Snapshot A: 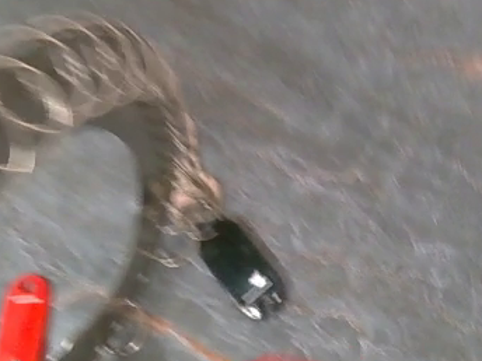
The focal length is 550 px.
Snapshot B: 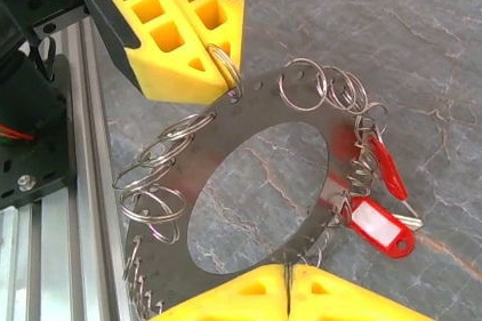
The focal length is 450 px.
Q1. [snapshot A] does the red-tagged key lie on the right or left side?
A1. left

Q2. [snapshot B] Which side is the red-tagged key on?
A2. right

